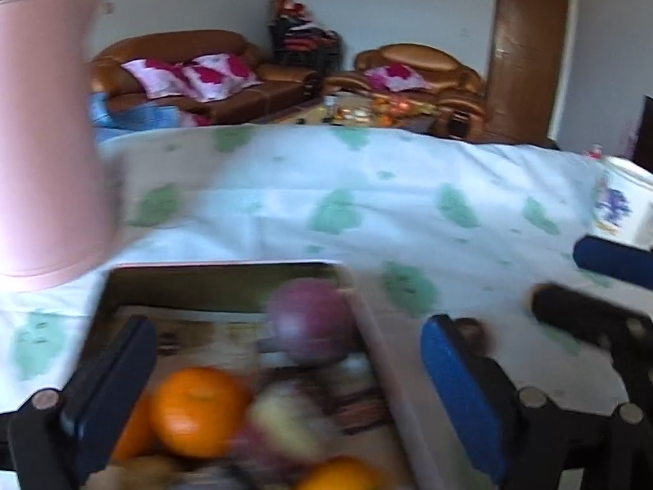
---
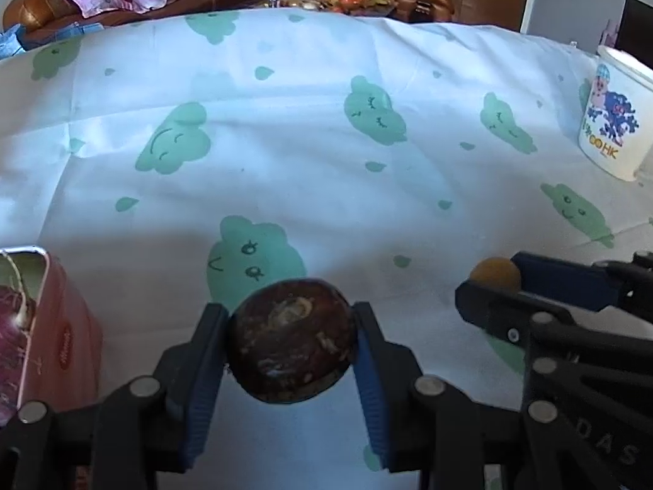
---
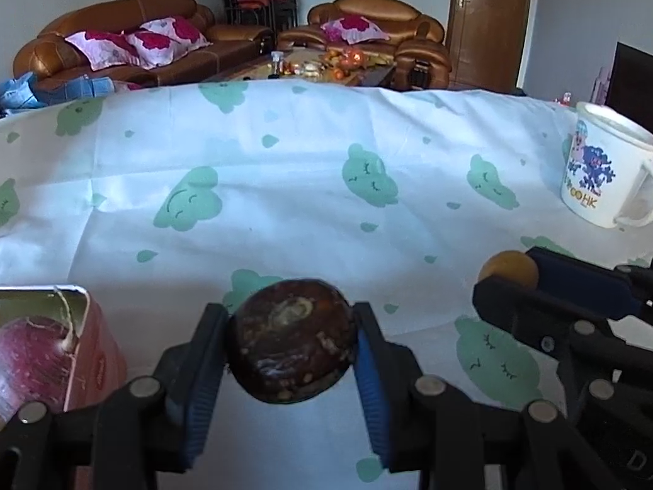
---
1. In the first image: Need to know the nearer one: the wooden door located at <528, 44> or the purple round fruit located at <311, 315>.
purple round fruit
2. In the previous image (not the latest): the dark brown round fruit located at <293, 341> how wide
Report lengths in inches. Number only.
1.5
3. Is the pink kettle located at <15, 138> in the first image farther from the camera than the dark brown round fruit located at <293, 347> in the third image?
yes
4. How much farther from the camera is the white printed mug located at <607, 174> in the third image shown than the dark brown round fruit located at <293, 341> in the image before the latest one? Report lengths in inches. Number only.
6.1
